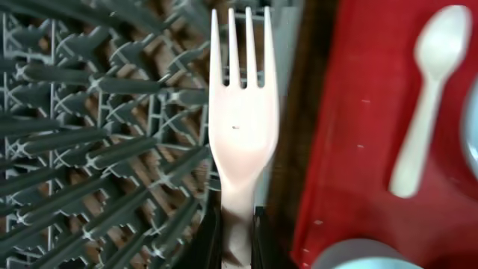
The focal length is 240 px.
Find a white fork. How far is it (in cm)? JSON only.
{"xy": [243, 107], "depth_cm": 10.5}
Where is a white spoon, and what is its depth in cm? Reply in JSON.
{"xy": [444, 38], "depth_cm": 19.5}
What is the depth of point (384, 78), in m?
0.21
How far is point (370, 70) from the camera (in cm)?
21.2
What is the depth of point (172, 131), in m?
0.23
